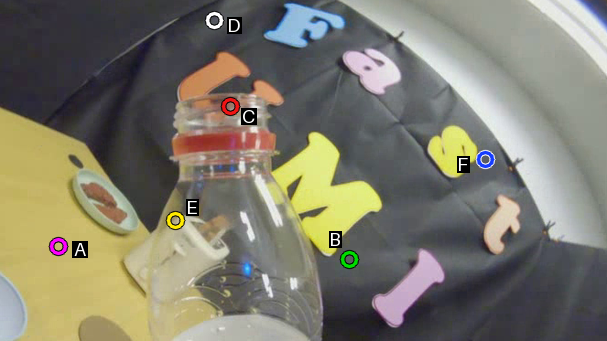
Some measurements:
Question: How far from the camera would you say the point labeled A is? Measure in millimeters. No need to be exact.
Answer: 336

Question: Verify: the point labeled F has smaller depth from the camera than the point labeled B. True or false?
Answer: False.

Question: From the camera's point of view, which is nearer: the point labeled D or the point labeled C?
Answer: point labeled C

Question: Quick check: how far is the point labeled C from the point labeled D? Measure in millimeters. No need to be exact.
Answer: 1329

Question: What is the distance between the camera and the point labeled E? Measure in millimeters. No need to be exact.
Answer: 82

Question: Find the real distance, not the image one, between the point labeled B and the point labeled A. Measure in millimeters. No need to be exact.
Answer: 793

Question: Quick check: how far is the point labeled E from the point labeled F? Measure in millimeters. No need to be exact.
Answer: 1445

